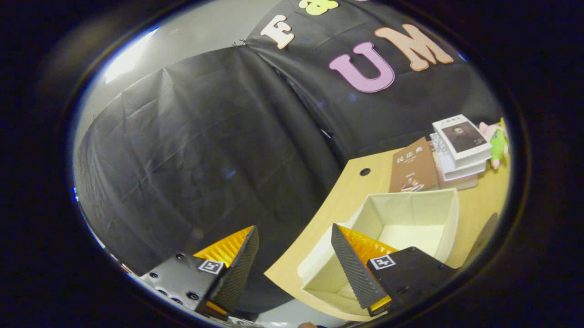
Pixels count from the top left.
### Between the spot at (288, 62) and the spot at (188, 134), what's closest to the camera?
the spot at (188, 134)

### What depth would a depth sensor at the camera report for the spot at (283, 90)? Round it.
approx. 83 cm

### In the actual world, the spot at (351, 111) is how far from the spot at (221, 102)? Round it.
approx. 75 cm

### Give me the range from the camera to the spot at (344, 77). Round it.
approx. 65 cm

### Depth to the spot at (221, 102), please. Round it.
approx. 66 cm

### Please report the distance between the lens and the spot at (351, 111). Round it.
approx. 79 cm

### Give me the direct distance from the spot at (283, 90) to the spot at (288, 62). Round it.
approx. 26 cm

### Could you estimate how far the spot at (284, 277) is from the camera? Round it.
approx. 40 cm

